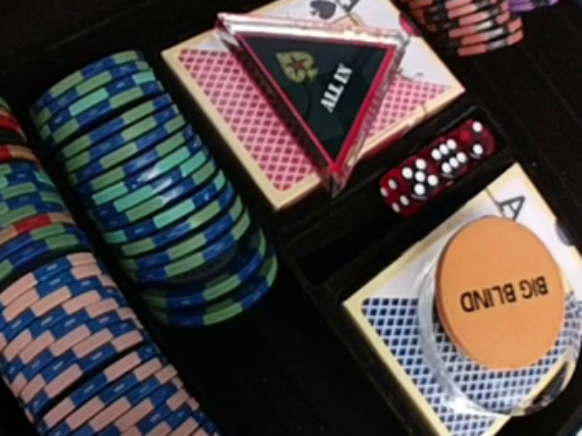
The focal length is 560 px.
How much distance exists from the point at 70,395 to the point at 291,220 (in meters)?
0.08

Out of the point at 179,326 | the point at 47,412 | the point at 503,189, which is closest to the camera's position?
the point at 47,412

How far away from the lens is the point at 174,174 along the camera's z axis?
144 millimetres

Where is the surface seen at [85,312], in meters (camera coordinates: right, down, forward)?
(-0.049, 0.022, 0.126)

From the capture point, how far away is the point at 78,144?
14.4cm

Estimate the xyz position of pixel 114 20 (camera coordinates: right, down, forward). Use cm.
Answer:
(-5.3, -6.0, 15.7)

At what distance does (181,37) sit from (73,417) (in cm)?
12.3

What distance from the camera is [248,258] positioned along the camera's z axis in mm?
148

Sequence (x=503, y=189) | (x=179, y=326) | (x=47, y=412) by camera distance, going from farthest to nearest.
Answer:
(x=503, y=189), (x=179, y=326), (x=47, y=412)

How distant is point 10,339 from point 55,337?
0.039 ft

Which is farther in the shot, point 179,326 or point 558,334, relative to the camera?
point 558,334

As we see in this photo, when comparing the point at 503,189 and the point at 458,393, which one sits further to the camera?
the point at 503,189

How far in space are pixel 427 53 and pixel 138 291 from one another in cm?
13.4

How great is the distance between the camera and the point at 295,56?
0.18m

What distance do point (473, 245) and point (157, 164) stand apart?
0.313 feet

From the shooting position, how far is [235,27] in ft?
0.58

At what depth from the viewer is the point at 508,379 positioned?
0.511 ft

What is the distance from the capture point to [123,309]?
0.447 ft

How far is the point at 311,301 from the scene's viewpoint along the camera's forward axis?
162mm

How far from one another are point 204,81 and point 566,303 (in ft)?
0.47

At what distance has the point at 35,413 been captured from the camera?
4.72 inches

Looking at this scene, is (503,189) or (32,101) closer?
(32,101)

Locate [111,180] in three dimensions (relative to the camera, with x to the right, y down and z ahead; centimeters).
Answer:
(-4.7, -1.0, 14.3)
